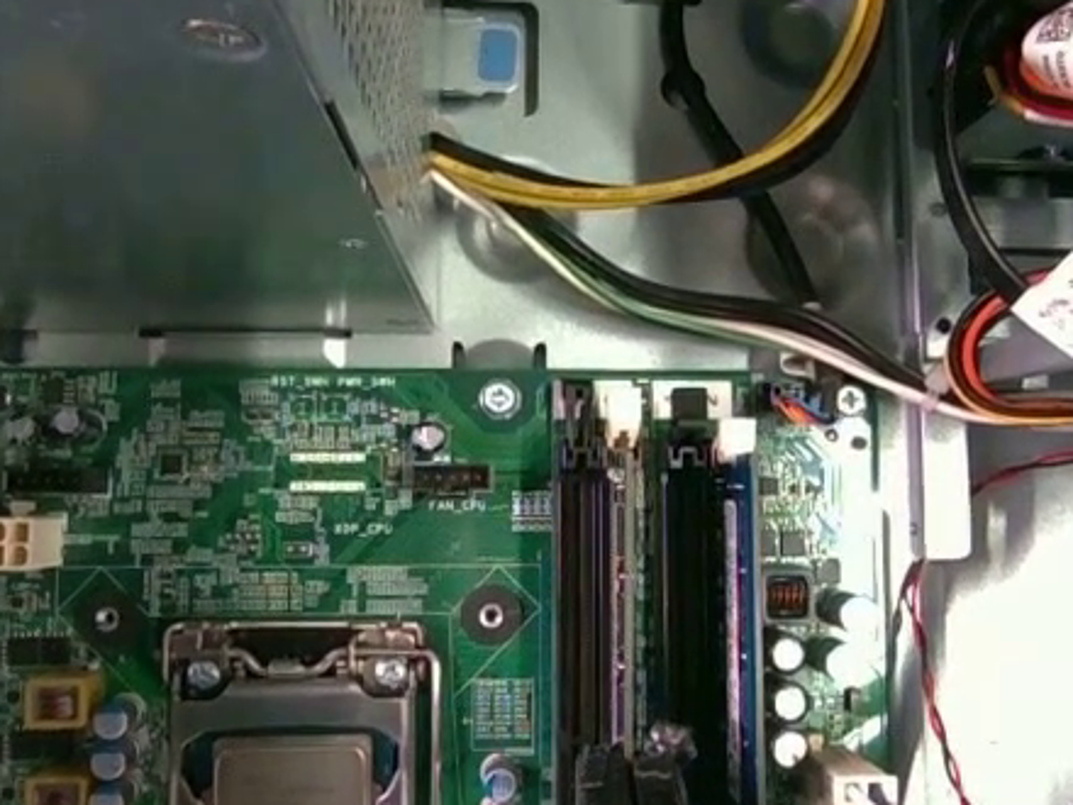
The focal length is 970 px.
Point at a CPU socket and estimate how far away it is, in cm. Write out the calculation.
Location: (303, 723)
Edge pixels: (170, 787), (438, 785)
Apparent size = sqrt((438 - 170)^2 + (787 - 785)^2) = 268 px
Real size ≈ 5.0 cm
Depth = focal length * real size / apparent size = 970 * 5.0 / 268 = 18.1 cm
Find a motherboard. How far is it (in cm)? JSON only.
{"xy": [162, 650], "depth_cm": 18.7}
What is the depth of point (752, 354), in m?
0.204
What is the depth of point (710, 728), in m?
0.179
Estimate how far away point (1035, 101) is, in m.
0.158
